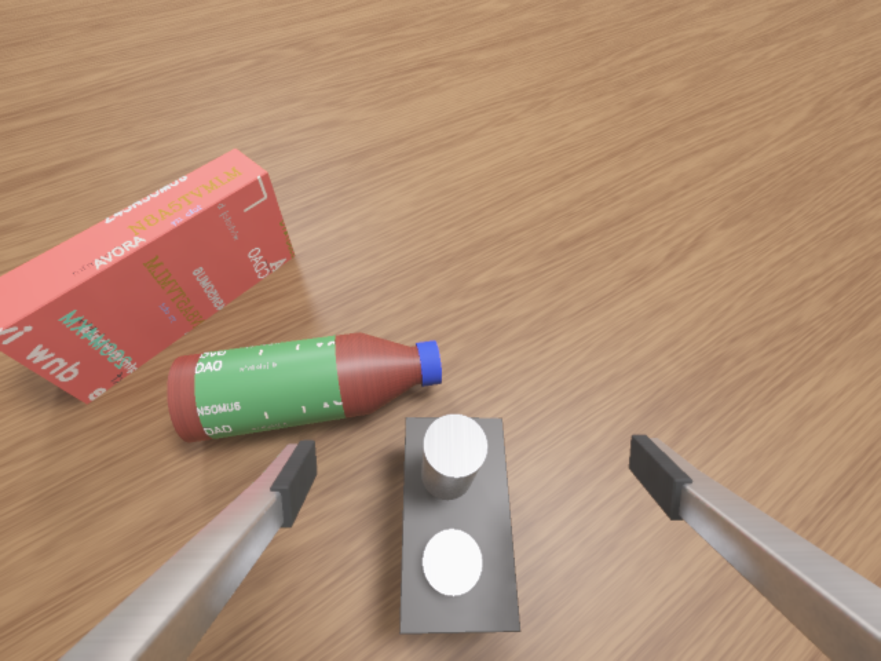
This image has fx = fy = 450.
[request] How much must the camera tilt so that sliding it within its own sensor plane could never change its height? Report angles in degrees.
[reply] ~31°
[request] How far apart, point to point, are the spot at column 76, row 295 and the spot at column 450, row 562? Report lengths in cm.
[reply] ~25cm
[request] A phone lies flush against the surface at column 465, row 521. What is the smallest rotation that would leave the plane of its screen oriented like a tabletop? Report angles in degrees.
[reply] ~0°
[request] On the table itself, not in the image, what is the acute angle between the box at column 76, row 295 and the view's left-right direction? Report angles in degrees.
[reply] ~49°
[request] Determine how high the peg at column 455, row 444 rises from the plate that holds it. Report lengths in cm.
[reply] ~5cm
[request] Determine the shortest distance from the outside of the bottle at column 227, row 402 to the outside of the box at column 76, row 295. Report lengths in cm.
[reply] ~4cm
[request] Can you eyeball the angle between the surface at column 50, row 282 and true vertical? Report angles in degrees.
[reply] ~90°
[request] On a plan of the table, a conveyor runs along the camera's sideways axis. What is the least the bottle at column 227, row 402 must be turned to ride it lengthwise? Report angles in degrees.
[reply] ~11°
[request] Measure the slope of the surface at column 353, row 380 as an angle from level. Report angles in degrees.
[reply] ~34°
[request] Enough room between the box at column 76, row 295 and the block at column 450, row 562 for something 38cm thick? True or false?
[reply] false
